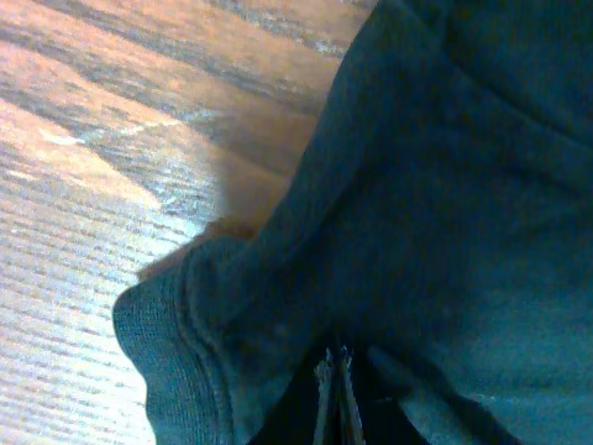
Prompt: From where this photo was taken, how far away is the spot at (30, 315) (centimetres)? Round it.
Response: In this image, the depth of the spot at (30, 315) is roughly 10 cm.

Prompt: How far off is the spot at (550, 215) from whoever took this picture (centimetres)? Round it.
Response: The estimated depth of the spot at (550, 215) from the camera is 9 cm.

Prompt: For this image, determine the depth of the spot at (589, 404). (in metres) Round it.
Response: The camera sees the spot at (589, 404) at a depth of 0.10 m.

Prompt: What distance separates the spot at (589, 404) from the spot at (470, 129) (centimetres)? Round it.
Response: The direct distance between the spot at (589, 404) and the spot at (470, 129) works out to 8 cm.

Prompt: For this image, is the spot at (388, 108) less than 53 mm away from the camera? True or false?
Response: false

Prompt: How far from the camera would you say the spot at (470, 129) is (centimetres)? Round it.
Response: In camera coordinates, the spot at (470, 129) has a depth of 8 cm.

